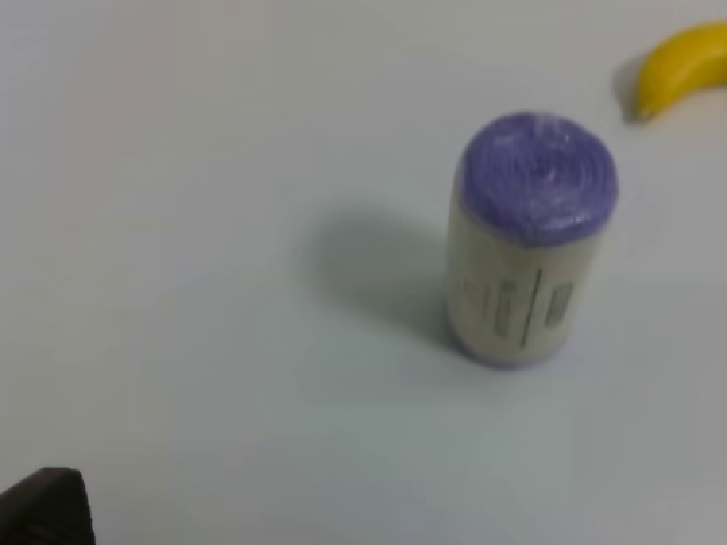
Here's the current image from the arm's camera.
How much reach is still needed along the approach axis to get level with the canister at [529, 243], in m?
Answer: 0.184 meters
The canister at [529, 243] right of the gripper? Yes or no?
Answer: yes
